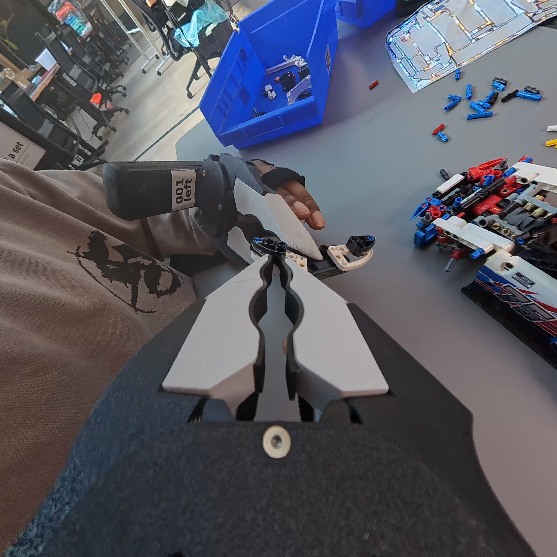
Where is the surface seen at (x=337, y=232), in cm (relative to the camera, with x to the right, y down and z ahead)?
(7.8, -6.0, 30.6)

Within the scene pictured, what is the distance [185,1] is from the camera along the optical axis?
5.800 ft

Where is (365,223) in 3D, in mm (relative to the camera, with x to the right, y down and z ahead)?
(109, -68, 292)

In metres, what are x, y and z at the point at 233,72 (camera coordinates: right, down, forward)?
(-0.095, -0.430, 0.489)

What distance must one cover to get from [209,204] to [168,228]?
16.4 centimetres

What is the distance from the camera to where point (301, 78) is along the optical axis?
482 mm

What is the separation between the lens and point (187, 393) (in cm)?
6.3

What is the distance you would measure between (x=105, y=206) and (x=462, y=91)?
510mm

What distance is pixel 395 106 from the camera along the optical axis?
34.9cm

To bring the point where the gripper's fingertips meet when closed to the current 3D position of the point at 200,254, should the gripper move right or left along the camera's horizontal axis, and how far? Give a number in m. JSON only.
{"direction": "left", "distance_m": 0.128}

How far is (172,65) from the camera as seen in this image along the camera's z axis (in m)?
3.510

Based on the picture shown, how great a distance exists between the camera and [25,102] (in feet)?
7.800

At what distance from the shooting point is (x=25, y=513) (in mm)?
145

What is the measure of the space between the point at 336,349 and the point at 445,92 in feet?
1.388

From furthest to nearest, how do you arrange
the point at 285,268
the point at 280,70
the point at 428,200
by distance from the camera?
1. the point at 280,70
2. the point at 428,200
3. the point at 285,268

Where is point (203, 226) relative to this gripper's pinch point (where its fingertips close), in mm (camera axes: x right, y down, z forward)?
(-82, -42, 102)

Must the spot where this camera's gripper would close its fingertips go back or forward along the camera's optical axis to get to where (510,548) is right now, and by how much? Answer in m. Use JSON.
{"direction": "back", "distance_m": 0.113}

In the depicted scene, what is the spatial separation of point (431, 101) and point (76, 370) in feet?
1.694

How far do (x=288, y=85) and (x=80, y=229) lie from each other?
48.2cm

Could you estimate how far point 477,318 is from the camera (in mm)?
205

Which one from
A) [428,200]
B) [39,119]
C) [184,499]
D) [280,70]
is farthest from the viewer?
[39,119]

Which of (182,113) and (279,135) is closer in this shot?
(279,135)

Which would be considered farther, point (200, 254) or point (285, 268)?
point (200, 254)

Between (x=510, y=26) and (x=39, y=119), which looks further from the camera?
(x=39, y=119)

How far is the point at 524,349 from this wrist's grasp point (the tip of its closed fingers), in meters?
0.209

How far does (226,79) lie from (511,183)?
0.518 meters

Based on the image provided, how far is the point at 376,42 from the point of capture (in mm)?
434
